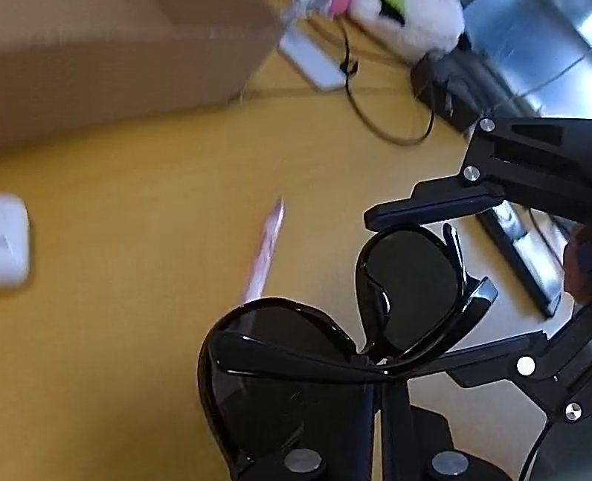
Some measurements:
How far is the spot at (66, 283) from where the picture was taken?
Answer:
Roughly 20.3 centimeters from the viewpoint.
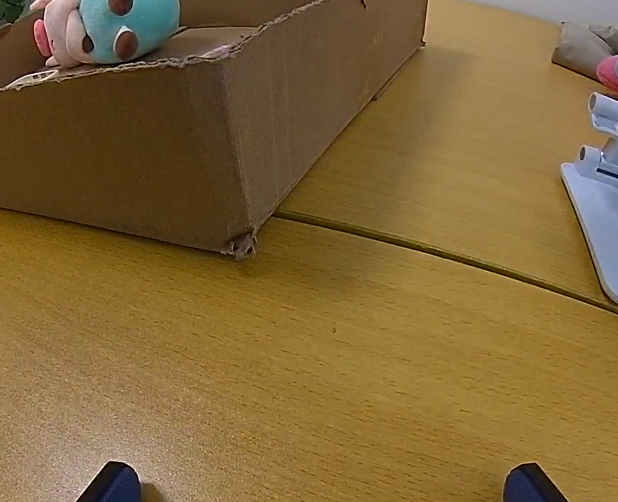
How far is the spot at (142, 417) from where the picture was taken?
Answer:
Roughly 11.9 centimeters from the viewpoint.
